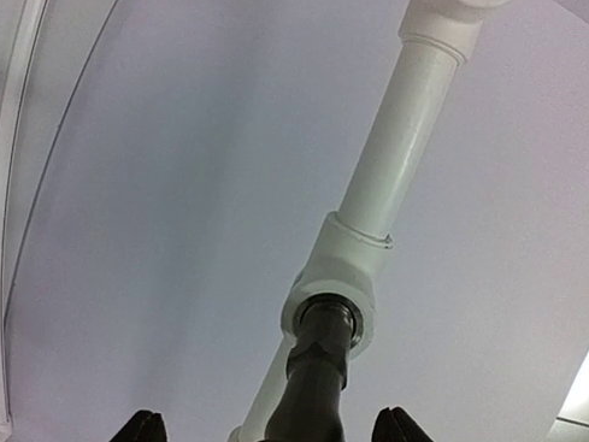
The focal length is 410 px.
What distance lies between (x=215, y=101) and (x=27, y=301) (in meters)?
0.426

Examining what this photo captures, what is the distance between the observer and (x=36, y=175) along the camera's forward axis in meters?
0.504

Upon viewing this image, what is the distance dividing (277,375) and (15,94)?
17.05 inches

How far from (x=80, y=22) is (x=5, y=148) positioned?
7.65 inches

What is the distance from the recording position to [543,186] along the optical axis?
54.7cm

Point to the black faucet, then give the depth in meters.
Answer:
(318, 377), 0.113 meters

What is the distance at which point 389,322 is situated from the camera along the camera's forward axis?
550 millimetres

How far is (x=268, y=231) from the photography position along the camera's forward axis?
0.543m

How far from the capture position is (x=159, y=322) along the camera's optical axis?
548 mm

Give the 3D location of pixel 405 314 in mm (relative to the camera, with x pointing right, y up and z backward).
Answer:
(154, -129, -550)

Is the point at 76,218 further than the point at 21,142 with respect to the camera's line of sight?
Yes

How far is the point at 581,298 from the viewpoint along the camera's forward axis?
1.822 feet

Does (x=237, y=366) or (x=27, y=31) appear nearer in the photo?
(x=27, y=31)

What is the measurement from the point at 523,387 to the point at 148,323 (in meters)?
0.587

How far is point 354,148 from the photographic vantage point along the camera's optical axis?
0.539 m

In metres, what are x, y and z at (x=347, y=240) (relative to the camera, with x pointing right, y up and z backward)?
(0.022, -0.008, -0.174)

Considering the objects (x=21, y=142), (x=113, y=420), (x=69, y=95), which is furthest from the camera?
(x=113, y=420)

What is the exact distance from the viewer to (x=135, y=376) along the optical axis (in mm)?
552
